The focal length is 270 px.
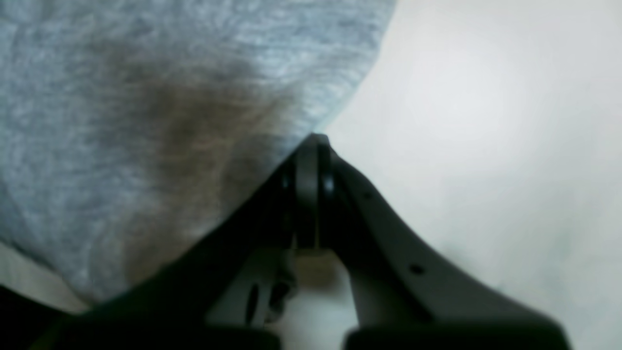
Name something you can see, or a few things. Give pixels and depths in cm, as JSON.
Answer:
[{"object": "grey cloth", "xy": [146, 97], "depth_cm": 12.1}]

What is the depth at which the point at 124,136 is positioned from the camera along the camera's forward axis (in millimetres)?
123

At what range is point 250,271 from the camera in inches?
2.52

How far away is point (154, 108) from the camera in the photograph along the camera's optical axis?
0.398 feet

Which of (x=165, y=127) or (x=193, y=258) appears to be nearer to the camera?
(x=193, y=258)

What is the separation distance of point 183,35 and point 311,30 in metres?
0.056

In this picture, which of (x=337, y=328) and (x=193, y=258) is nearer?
(x=193, y=258)

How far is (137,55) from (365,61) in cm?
10.1

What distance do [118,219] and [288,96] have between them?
9.9 cm

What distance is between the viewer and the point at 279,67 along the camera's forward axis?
11.7 cm

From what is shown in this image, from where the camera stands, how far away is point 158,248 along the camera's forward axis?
0.419 feet

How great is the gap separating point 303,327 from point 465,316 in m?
0.123

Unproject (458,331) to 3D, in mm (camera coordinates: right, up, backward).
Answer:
(21, -22, -38)

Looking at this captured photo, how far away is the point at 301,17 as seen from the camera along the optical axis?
0.113 m

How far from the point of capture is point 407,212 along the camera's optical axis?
0.396 feet

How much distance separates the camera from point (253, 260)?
0.215 feet

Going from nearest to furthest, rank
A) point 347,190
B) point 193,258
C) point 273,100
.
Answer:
1. point 193,258
2. point 347,190
3. point 273,100

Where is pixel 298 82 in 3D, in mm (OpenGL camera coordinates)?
(-6, 40, -116)
